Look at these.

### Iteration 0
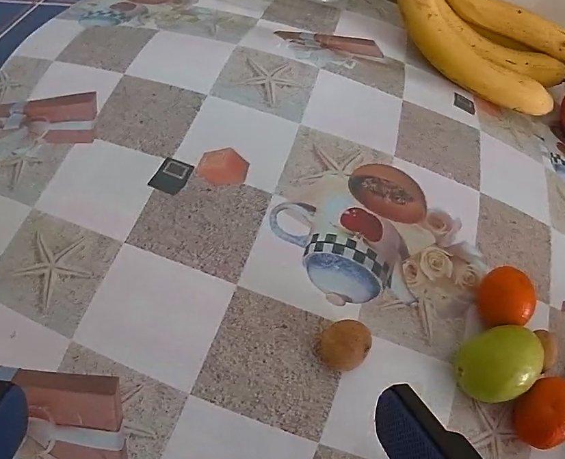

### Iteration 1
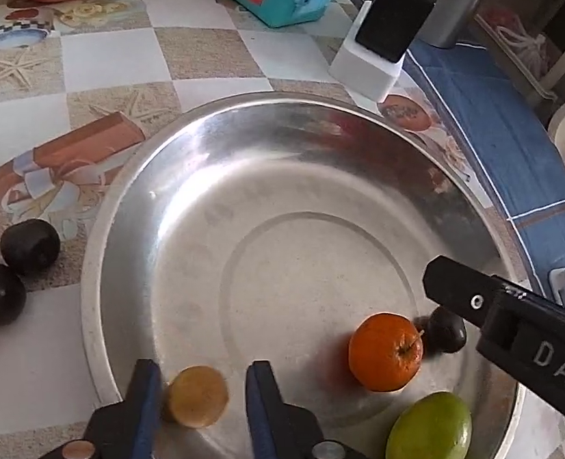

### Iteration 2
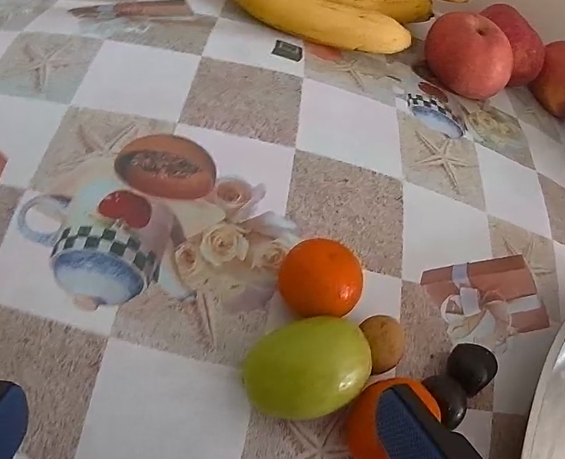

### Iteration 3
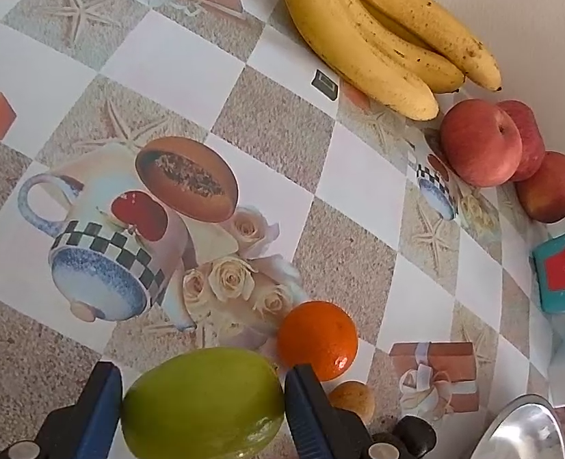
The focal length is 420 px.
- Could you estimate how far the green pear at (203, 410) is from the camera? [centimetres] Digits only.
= 10.1
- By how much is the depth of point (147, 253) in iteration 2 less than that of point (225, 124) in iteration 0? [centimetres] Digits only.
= 8.2
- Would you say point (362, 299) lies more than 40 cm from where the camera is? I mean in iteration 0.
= No
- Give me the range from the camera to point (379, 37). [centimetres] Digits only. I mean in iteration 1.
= 27.9
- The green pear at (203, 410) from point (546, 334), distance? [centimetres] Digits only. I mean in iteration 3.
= 39.5
